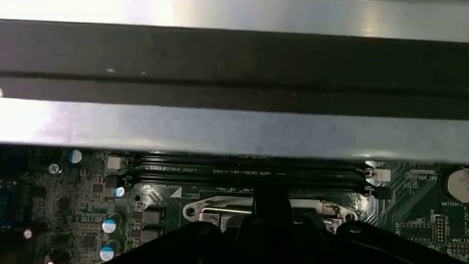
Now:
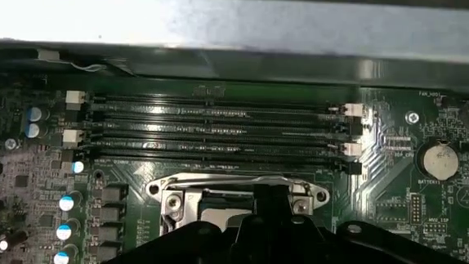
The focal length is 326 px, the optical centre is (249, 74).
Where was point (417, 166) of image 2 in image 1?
[441, 189]
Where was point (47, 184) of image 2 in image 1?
[89, 207]
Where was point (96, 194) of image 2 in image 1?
[135, 217]
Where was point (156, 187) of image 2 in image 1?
[192, 209]
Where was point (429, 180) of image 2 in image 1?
[452, 202]
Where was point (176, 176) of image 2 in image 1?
[211, 200]
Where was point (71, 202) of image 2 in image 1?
[113, 225]
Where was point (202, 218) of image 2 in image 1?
hidden
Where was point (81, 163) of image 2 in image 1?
[122, 188]
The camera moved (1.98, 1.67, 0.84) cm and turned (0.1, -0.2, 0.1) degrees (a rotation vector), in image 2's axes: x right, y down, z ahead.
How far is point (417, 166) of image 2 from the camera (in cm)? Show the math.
Match in image 1: (441, 189)
Lens distortion: small
Without the rotation = (441, 189) rotated by (-0.1, 0.2, -0.1) degrees = (443, 190)
Parallax in x = 443 - 417 = 26 px
Pixels from centre = 443 - 249 = 194 px
Depth = (focal length * move right - pixels from centre * move ahead) / parallax = (326 * 1.98 - 194 * 0.84) / 26 = (645.48 - 162.96) / 26 = 482.52 / 26 = 18.6 cm
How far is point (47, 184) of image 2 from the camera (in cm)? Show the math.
Match in image 1: (89, 207)
Lens distortion: small
Without the rotation = (89, 207) rotated by (-0.1, 0.2, -0.1) degrees = (91, 208)
Parallax in x = 91 - 47 = 44 px
Pixels from centre = 91 - 249 = -158 px
Depth = (focal length * move right - pixels from centre * move ahead) / parallax = (326 * 1.98 - (-158) * 0.84) / 44 = (645.48 - (-132.72)) / 44 = 778.2 / 44 = 17.7 cm
